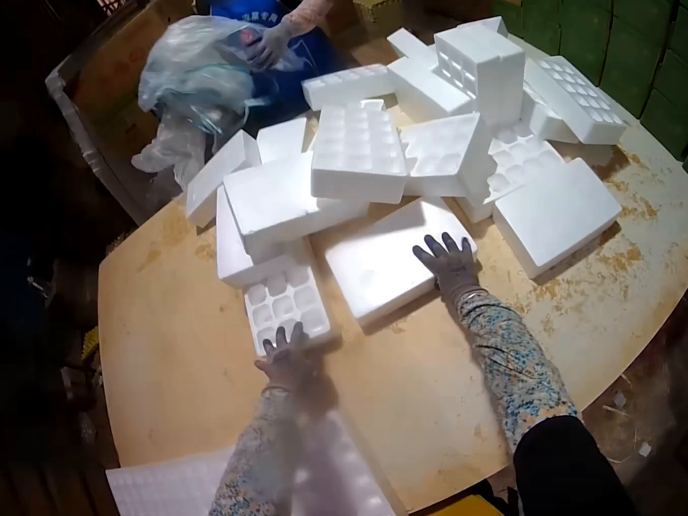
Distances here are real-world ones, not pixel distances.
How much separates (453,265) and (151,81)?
43.62 inches

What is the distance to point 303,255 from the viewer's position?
2.295 feet

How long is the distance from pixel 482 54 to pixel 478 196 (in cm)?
32.3

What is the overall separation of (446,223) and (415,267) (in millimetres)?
124

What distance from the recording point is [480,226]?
681 millimetres

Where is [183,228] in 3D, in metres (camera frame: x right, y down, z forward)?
(-0.572, -0.099, 1.013)

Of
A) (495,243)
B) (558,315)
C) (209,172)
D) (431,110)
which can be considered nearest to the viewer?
(558,315)

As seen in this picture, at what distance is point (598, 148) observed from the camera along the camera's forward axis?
0.642 meters

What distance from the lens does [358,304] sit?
623 mm

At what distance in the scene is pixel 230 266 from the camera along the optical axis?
2.255 ft

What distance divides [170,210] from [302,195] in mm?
748

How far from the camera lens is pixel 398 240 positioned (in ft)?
2.173

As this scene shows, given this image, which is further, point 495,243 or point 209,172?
point 209,172

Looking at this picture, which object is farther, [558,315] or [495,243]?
[495,243]

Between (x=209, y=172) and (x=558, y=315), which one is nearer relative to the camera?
(x=558, y=315)

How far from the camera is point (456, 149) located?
577 mm

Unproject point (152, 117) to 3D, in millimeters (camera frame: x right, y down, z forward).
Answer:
(-888, -628, 1140)

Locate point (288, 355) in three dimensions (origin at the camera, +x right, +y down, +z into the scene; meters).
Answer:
(-0.096, 0.169, 0.516)

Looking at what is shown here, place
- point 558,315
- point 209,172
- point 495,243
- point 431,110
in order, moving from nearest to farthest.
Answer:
1. point 558,315
2. point 495,243
3. point 431,110
4. point 209,172

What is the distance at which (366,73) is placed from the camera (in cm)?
88.1

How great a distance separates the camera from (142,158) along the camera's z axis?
97.3cm

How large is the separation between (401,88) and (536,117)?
391mm

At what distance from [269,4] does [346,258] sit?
86.1 cm
